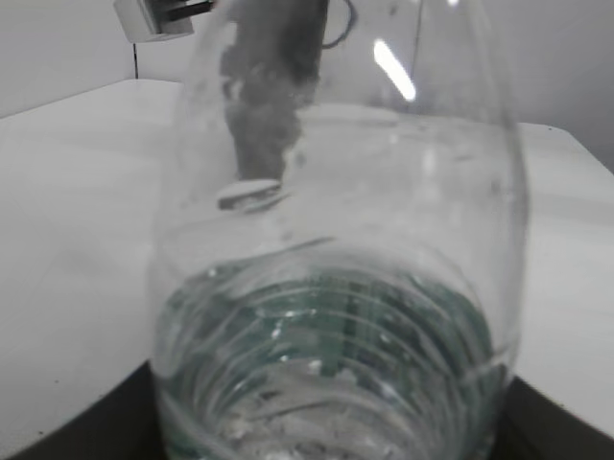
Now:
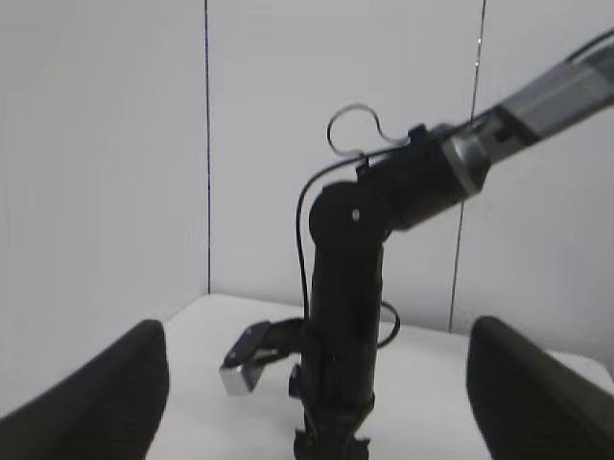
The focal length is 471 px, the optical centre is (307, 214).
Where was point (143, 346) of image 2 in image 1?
on the gripper
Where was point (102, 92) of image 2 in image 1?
out of view
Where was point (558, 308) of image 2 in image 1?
[516, 75]
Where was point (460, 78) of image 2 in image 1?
out of view
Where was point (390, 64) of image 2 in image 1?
out of view
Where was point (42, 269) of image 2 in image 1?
out of view
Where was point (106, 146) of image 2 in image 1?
out of view
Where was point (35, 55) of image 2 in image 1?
out of view
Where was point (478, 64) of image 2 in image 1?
out of view
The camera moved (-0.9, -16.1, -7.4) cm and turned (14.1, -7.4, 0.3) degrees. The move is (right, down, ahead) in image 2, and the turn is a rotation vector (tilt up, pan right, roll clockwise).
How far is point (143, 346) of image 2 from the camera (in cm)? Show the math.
Match in image 1: it moves with the camera, so can't triangulate
Depth ≈ 10.4 cm
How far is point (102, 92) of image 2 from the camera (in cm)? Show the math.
Match in image 1: out of view, so can't triangulate
Depth ≈ 74.0 cm
